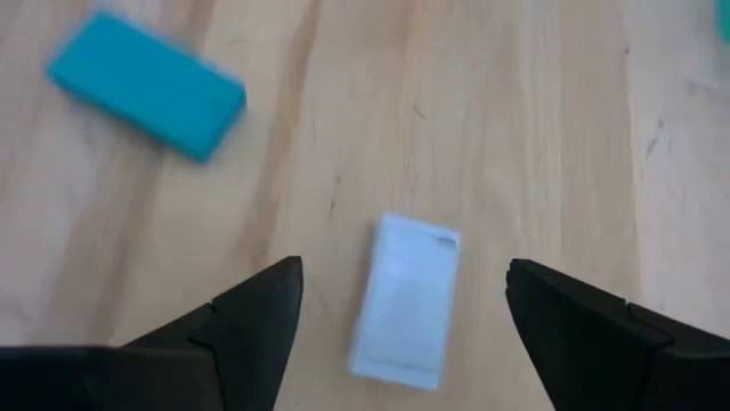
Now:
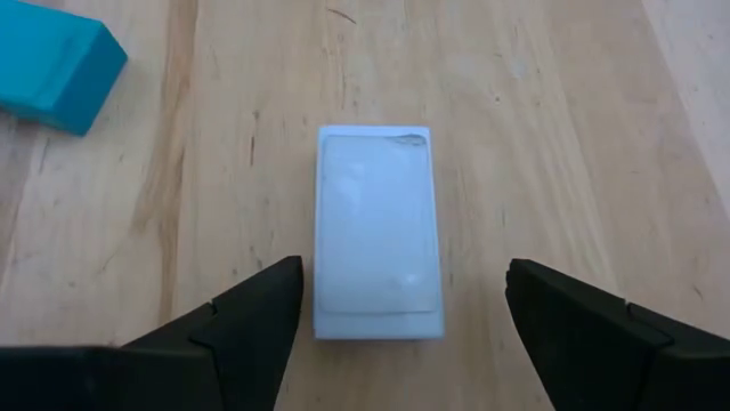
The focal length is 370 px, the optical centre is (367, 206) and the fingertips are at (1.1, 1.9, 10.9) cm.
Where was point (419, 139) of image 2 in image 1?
[452, 244]
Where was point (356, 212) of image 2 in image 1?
[398, 291]
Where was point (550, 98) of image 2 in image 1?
[550, 218]
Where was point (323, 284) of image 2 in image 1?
[366, 337]
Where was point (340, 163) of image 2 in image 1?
[394, 249]
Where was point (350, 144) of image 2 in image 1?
[404, 234]
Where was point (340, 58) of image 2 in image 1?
[409, 149]
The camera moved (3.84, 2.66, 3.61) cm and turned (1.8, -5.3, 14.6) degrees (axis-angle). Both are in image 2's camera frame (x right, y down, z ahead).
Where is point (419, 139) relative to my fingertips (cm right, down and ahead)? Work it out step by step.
In image 1: (452, 244)
Lens distortion: small
Corrected for the turn = (452, 244) rotated by (-1.8, 5.3, -14.6) degrees = (497, 229)
Shift in y = 229 − 139 = 90 px
Pixels from centre = 229 − 206 = 23 px
Depth = (focal length × move down − pixels from centre × move ahead) ÷ shift = (370 × 2.66 − 23 × 3.61) ÷ 90 = (984.2 − 83.03) ÷ 90 = 901.17 ÷ 90 = 10.0 cm
Right of the camera = (x − centre x) × depth ÷ focal length = (419 − 367) × 10.0 ÷ 370 = 1.4 cm
Down from the camera = (y − centre y) × depth ÷ focal length = (139 − 206) × 10.0 ÷ 370 = -1.8 cm
Offset = (right, down, depth) − fingertips = (1.4, -1.8, 10.0) − (1.1, 1.9, 10.9) = (0.3, -3.7, -0.9) cm
If I closed now, would that point be between the fingertips? no
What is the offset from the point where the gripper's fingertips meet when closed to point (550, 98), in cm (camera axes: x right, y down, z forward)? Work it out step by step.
In image 1: (550, 218)
Lens distortion: small
Corrected for the turn = (550, 218) rotated by (-1.8, 5.3, -14.6) degrees = (593, 177)
Shift in y = 177 − 98 = 79 px
Pixels from centre = 177 − 206 = -29 px
Depth = (focal length × move down − pixels from centre × move ahead) ÷ shift = (370 × 2.66 − (-29) × 3.61) ÷ 79 = (984.2 − (-104.69)) ÷ 79 = 1088.89 ÷ 79 = 13.8 cm
Right of the camera = (x − centre x) × depth ÷ focal length = (550 − 367) × 13.8 ÷ 370 = 6.8 cm
Down from the camera = (y − centre y) × depth ÷ focal length = (98 − 206) × 13.8 ÷ 370 = -4.0 cm
Offset = (right, down, depth) − fingertips = (6.8, -4.0, 13.8) − (1.1, 1.9, 10.9) = (5.7, -5.9, 2.9) cm
If I closed now, would that point be between the fingertips? no
